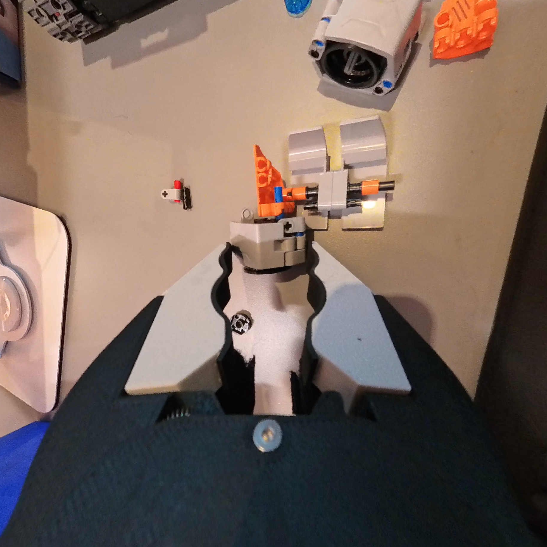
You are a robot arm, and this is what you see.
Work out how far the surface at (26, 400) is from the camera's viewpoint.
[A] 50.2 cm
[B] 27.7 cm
[B]
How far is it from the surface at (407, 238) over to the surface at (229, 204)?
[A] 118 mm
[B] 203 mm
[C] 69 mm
[A]
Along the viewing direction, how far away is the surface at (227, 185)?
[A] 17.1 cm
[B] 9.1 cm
[A]
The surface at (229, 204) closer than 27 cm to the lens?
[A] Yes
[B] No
[A]
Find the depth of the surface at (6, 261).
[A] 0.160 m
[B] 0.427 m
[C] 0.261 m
[C]
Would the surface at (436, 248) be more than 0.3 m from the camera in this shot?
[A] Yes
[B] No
[B]
